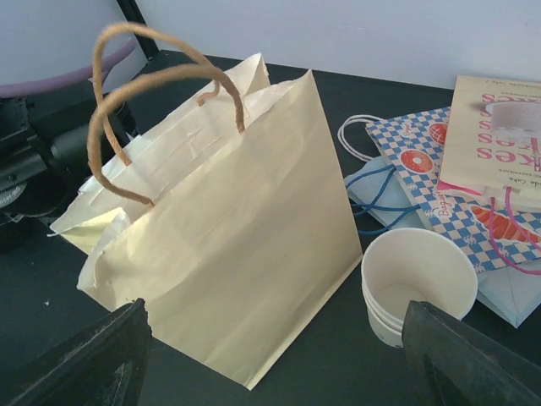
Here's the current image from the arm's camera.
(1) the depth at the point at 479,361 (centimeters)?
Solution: 6.1 cm
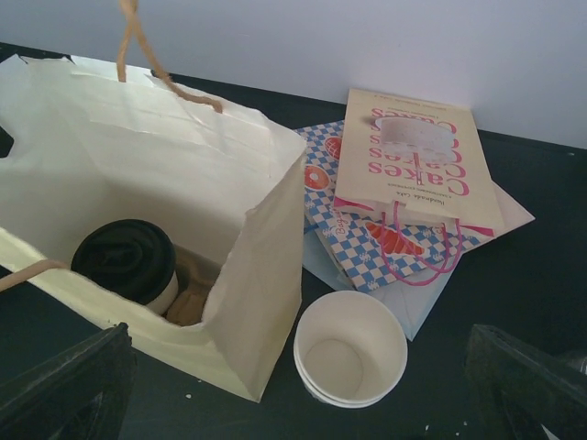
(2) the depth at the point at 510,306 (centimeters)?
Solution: 43.6 cm
